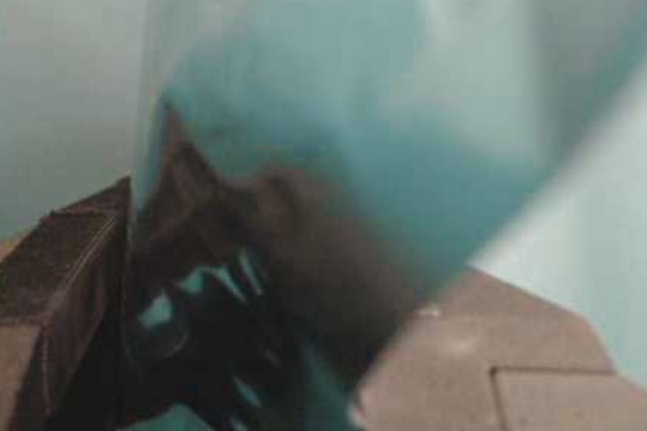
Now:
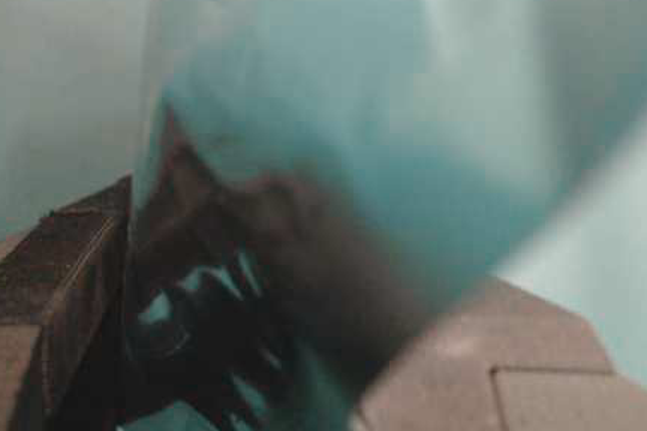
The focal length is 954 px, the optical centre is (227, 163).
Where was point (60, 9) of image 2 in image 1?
[58, 17]
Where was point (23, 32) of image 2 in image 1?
[21, 39]
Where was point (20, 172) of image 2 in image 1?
[18, 177]
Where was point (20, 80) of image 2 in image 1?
[18, 86]
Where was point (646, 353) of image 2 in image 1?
[642, 355]
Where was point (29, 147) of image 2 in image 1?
[27, 152]
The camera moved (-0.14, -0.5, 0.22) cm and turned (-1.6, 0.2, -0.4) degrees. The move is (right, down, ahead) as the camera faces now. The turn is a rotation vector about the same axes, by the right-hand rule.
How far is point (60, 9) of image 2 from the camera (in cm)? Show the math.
Same point in image 1: (58, 17)
Lens distortion: small
Corrected for the turn = (58, 17) rotated by (1.6, -0.2, 0.4) degrees = (55, -12)
Disparity in y = -12 - 9 = -21 px
Pixels from centre = -12 - 163 = -175 px
Depth = (focal length · move down - pixels from centre · move ahead) / disparity = (954 · (-0.5) - (-175) · 0.22) / (-21) = (-477 - (-38.5)) / (-21) = -438.5 / (-21) = 20.9 cm
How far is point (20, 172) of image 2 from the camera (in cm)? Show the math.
Same point in image 1: (18, 177)
Lens distortion: small
Corrected for the turn = (18, 177) rotated by (1.6, -0.2, 0.4) degrees = (15, 149)
Disparity in y = 149 - 172 = -23 px
Pixels from centre = 149 - 163 = -14 px
Depth = (focal length · move down - pixels from centre · move ahead) / disparity = (954 · (-0.5) - (-14) · 0.22) / (-23) = (-477 - (-3.08)) / (-23) = -473.92 / (-23) = 20.6 cm
